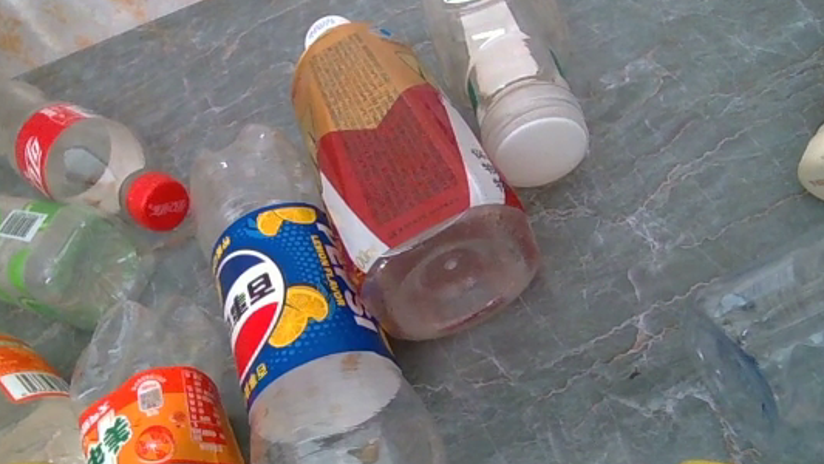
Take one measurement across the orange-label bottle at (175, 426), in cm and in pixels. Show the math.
Physical size ≈ 5.2 cm
Edge pixels: (83, 445), (225, 416)
Apparent size = √((225 - 83)² + (445 - 416)²) = 145 px
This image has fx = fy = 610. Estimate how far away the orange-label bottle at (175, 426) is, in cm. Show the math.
Distance from the camera = focal length · physical size / apparent size = 610 · 5.2 / 145 = 21.9 cm
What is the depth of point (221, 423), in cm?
23.6
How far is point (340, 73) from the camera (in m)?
0.260
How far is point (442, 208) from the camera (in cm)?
19.9
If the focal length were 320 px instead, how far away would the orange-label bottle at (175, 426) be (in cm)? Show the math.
Distance from the camera = focal length · physical size / apparent size = 320 · 5.2 / 145 = 11.5 cm
